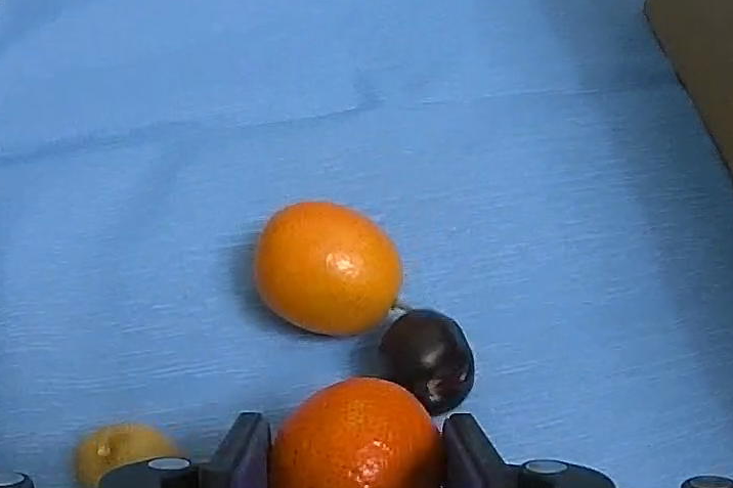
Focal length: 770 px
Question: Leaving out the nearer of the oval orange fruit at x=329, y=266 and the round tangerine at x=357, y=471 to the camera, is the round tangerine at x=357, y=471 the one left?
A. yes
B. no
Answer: B

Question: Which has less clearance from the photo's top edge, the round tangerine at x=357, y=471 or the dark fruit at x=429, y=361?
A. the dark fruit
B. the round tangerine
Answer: A

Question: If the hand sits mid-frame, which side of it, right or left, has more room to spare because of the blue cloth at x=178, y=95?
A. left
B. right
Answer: B

